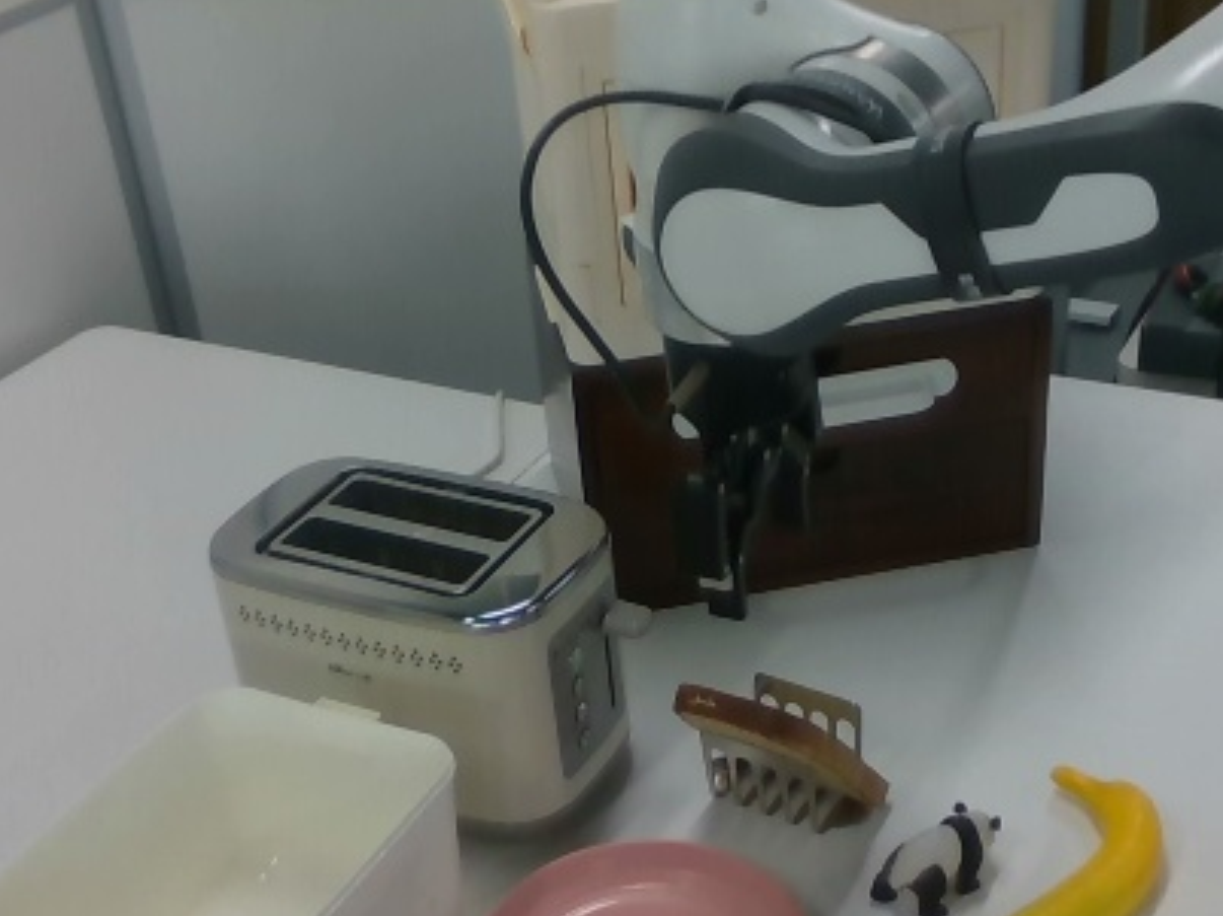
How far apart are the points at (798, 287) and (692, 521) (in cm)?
22.4
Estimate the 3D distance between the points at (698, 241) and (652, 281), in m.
0.158
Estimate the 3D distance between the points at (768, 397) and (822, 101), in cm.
20.1
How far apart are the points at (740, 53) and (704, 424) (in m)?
0.202
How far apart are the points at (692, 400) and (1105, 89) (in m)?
0.319
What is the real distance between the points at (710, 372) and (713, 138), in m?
0.195
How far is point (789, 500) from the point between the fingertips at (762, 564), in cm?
4.6
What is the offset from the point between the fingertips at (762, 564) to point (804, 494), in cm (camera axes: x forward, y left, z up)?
1.4, -2.5, 4.0
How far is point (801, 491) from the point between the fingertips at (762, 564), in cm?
5.0
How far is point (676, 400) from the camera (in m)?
0.965
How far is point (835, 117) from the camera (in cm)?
76.6
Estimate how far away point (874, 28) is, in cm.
81.7
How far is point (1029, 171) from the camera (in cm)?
68.2
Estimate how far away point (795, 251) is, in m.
0.741
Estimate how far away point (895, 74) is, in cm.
79.4
